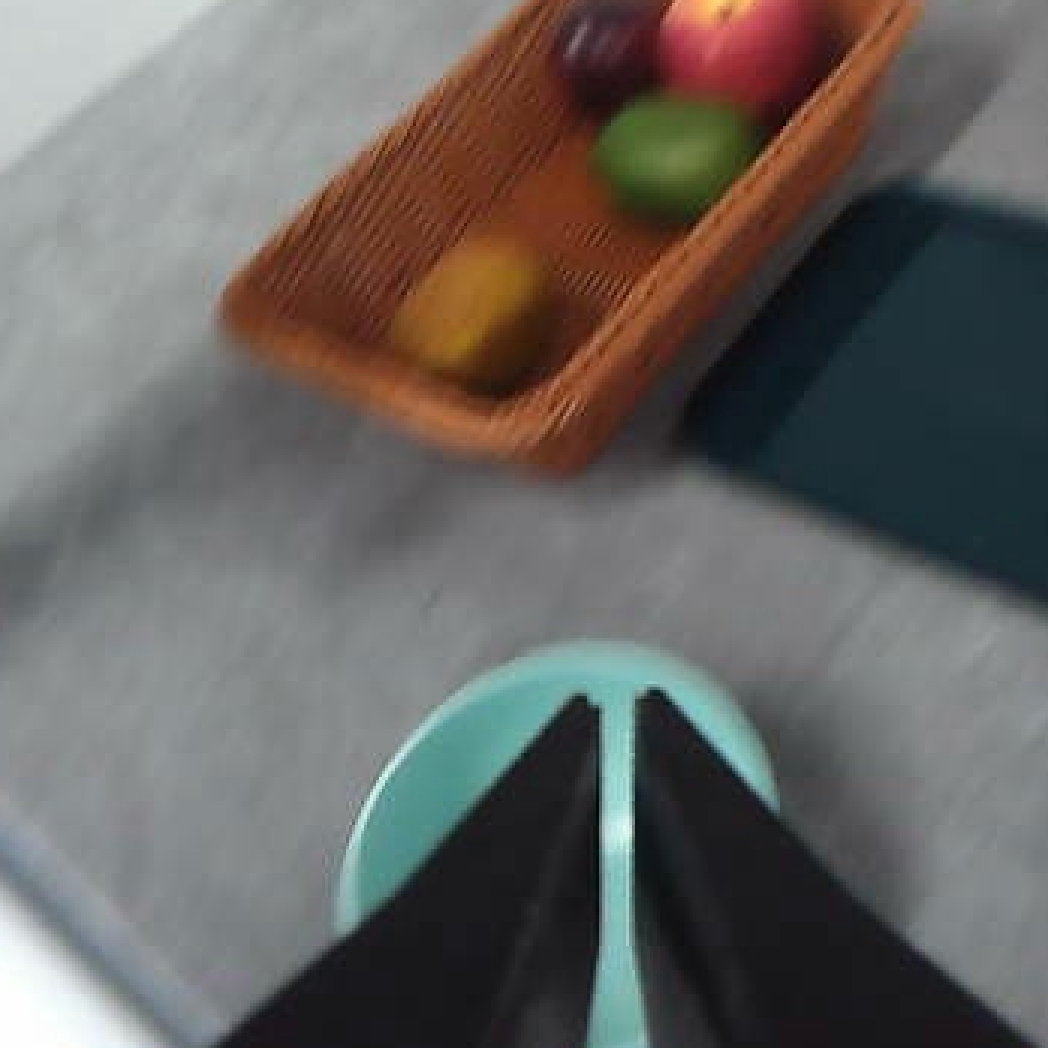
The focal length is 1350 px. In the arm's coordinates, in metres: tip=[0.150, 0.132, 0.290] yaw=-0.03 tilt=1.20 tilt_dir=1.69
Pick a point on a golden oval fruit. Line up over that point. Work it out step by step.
Golden oval fruit: pixel (474, 311)
Where the gripper would land: below the picture
Error right in the picture ≈ -0.126 m
Error up in the picture ≈ 0.330 m
Picture right, in the arm's axes = (cos(yaw), sin(yaw)) = (cos(-0.03), sin(-0.03)) = (1.000, -0.030)
Picture up, in the arm's axes = (-sin(yaw), cos(yaw)) = (0.030, 1.000)
Move = error right * picture right + error up * picture up = -0.126 * (1.000, -0.030) + 0.330 * (0.030, 1.000) = (-0.116, 0.334) m
New position = tip + move = (0.150, 0.132) + (-0.116, 0.334) = (0.034, 0.466) m
Distance to move = sqrt((-0.116)^2 + 0.334^2) = 0.354 m
Lined up already (within 0.02 m)? 0.354 >= 0.02, so no
